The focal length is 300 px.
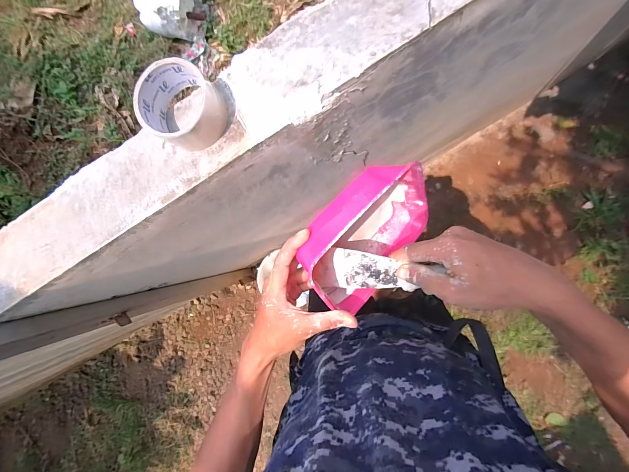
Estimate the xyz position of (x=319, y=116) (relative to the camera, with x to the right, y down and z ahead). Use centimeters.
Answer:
(0.6, -14.7, 36.7)

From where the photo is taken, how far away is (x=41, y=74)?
1405mm

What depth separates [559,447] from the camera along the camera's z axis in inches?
46.66

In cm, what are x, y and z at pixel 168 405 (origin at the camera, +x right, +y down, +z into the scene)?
(-65.3, 75.9, 133.8)

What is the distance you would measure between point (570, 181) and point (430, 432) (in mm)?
1351

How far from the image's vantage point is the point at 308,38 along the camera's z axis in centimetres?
34.2

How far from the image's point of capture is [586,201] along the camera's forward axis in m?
1.153

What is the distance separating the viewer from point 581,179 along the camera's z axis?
3.828 ft

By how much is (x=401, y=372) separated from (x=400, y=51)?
1.164ft

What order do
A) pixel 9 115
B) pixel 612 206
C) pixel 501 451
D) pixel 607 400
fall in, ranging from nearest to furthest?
pixel 501 451 → pixel 607 400 → pixel 612 206 → pixel 9 115

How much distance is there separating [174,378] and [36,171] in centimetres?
122.8

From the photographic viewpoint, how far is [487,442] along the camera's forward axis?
24.0cm

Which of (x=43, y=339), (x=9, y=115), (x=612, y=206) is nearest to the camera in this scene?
(x=43, y=339)

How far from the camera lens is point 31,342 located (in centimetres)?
48.1

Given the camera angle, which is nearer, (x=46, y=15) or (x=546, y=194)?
(x=546, y=194)

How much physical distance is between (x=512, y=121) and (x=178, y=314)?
164.5 centimetres

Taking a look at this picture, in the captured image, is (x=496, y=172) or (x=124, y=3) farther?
(x=124, y=3)

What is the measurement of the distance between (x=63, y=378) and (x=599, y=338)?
194.3 cm

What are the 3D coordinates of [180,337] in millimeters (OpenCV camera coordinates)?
(-602, 459, 1342)

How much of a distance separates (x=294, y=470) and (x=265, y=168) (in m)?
0.340

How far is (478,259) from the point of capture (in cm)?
25.5

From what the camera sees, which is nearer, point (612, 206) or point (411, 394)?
point (411, 394)

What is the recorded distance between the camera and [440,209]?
4.056ft
